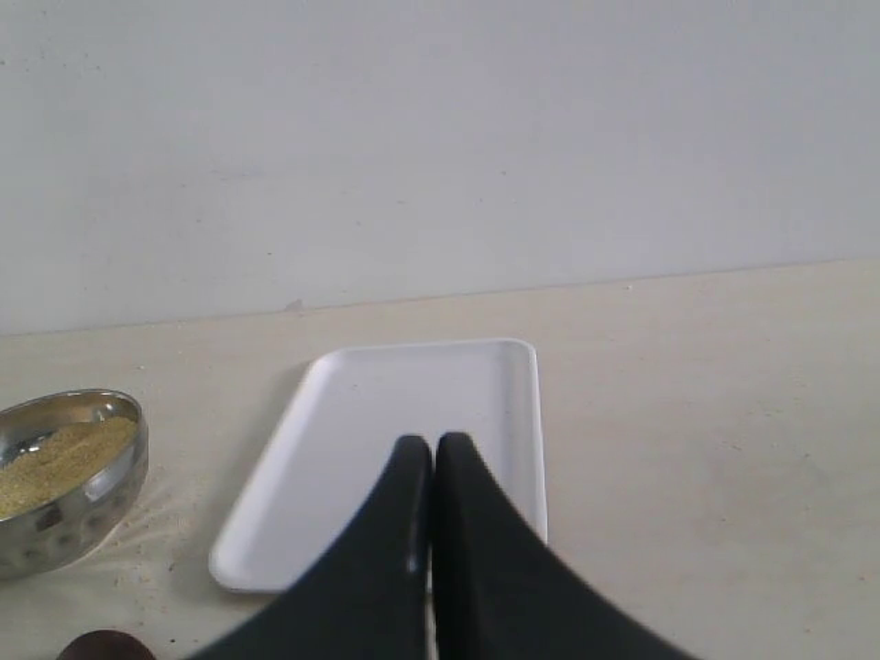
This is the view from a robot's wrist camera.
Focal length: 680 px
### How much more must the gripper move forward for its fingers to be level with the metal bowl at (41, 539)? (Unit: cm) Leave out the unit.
20.6

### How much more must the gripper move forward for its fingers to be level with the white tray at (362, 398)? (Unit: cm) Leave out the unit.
38.5

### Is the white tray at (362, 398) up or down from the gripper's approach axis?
down

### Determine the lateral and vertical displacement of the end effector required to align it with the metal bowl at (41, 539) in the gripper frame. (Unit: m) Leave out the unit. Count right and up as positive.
(-0.213, -0.181)

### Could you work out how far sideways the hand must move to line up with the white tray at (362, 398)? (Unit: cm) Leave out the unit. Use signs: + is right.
-5.5

